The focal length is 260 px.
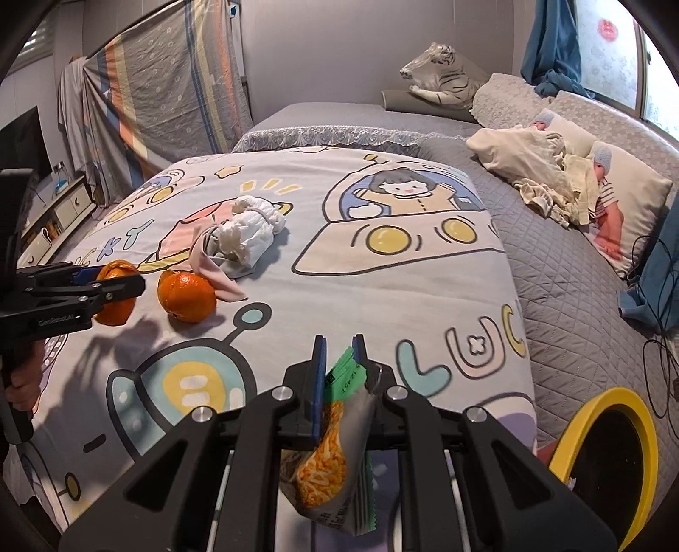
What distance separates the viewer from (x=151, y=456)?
42mm

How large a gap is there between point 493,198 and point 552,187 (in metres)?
0.256

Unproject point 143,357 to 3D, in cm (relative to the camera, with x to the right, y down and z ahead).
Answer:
(-17.0, 7.0, 17.1)

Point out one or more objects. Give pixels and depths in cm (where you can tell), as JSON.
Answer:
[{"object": "snack packet", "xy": [331, 446], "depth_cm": 6.2}, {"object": "crumpled tissue wad", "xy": [251, 234], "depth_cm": 23.3}, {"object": "yellow-rimmed bin", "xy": [611, 459]}, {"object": "cartoon bedspread", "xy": [297, 297], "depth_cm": 21.8}]

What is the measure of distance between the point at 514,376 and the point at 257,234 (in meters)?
0.255

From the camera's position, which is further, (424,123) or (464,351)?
(424,123)

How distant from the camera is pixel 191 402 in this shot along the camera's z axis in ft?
0.482

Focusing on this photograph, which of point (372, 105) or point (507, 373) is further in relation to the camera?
point (372, 105)

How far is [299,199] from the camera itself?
0.334m

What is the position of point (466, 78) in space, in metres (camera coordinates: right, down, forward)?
(0.947, -1.474, 1.356)

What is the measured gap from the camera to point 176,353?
7.00 inches

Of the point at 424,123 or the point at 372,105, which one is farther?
the point at 372,105

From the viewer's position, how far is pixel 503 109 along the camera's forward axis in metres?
1.147

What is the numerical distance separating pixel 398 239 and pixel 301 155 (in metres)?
0.294

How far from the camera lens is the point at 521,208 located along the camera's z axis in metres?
0.580

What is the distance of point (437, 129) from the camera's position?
1195 millimetres

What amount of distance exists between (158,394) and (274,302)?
127 mm

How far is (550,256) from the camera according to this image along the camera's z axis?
0.442m
